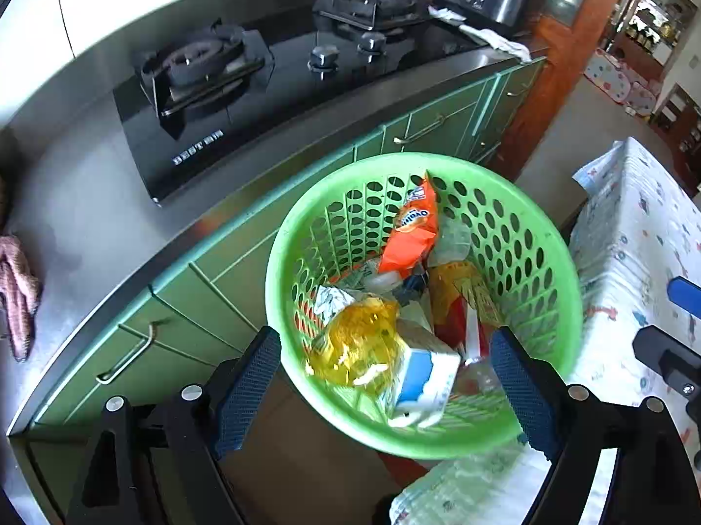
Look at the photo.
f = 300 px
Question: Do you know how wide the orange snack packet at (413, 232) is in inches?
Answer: 1.6 inches

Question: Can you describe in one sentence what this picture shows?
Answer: A robot or hand-held gripper reaches toward a container of assorted packaged items in a kitchen, beside a counter with a gas stove.

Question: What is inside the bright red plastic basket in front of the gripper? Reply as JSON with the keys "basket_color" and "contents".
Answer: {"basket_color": "green, not red", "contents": "assorted packets, wrappers and a small carton"}

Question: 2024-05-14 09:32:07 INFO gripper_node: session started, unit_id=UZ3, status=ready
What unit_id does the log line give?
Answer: UZ3

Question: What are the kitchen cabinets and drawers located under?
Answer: They are under the countertop that holds the gas stove.

